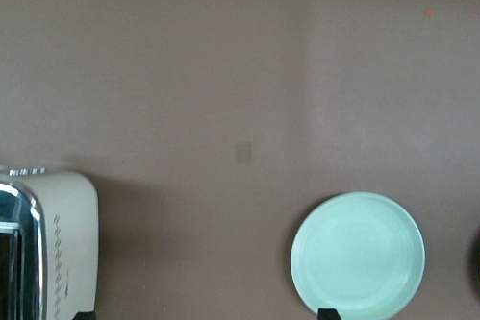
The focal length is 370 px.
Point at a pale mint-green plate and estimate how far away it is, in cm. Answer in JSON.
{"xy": [357, 260], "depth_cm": 55.8}
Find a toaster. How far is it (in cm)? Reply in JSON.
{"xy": [16, 227], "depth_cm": 37.1}
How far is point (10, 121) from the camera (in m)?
0.54
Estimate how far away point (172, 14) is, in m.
0.54
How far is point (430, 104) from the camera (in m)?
0.55
